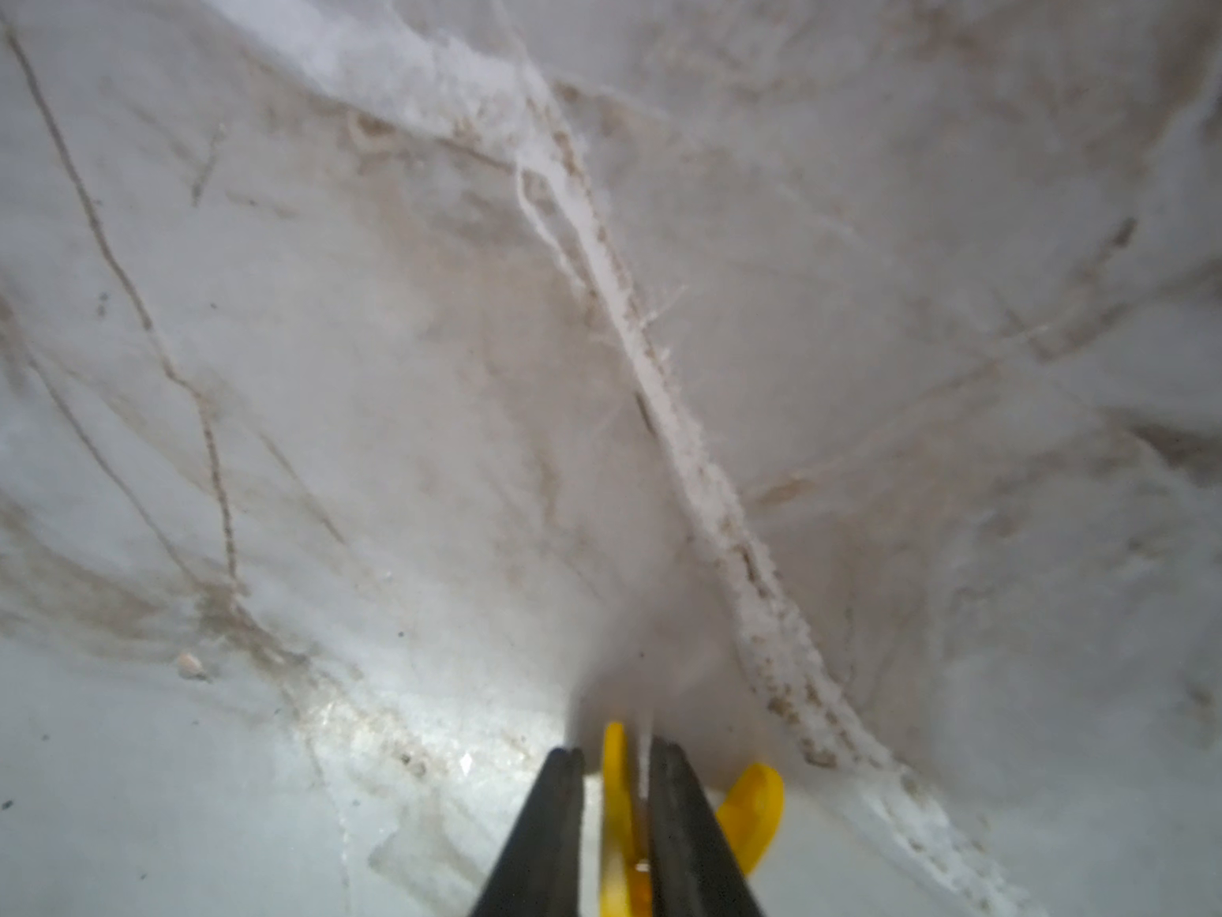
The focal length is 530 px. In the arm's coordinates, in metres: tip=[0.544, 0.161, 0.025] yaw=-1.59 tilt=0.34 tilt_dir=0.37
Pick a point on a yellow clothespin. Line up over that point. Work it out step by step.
Yellow clothespin: pixel (753, 800)
Spot straight below the gripper: (621, 775)
Offset right in the image ≈ 0.023 m
Offset up in the image ≈ -0.003 m
Image right, in the arm's axes = (cos(yaw), sin(yaw)) = (cos(-1.59), sin(-1.59)) = (-0.019, -1.000)
Image up, in the arm's axes = (-sin(yaw), cos(yaw)) = (1.000, -0.019)
Move = offset right * image right + offset up * image up = 0.023 * (-0.019, -1.000) + (-0.003) * (1.000, -0.019) = (-0.003, -0.023) m
Target = tip + move = (0.544, 0.161) + (-0.003, -0.023) = (0.541, 0.138) m
Length of the move = sqrt((-0.003)^2 + (-0.023)^2) = 0.023 m
Lined up already (within 0.02 m)? 0.023 >= 0.02, so no
